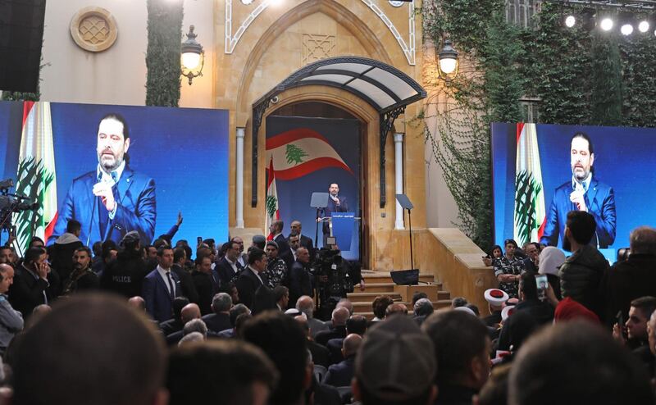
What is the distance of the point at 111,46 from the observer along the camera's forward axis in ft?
52.9

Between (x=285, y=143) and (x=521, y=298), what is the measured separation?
1617 centimetres

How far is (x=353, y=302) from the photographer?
47.8 ft

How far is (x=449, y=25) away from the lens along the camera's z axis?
17.8m

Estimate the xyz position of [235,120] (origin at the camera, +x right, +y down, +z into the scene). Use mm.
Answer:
(-1846, -1649, 16453)

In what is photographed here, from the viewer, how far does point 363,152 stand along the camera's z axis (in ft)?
59.6

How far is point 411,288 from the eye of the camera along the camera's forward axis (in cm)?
1458

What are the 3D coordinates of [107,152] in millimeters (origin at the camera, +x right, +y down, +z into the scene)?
(-3921, -898, 14641)

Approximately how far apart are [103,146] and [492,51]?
336 inches

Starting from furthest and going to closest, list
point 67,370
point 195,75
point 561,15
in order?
point 561,15
point 195,75
point 67,370

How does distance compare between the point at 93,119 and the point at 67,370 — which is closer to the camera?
the point at 67,370

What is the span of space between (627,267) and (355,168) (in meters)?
17.3

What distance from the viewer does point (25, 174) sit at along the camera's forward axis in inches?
561

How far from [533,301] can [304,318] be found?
1840 millimetres

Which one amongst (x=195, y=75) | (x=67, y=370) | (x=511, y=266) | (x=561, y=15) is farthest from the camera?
(x=561, y=15)

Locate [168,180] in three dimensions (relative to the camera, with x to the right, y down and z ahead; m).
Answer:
(-2.87, -0.39, 14.80)

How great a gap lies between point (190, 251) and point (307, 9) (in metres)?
7.21

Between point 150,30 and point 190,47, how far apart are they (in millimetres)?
1270

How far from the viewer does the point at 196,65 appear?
15.4 meters

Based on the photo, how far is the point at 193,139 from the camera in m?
15.0

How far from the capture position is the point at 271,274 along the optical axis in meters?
10.9

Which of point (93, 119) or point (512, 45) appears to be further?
point (512, 45)
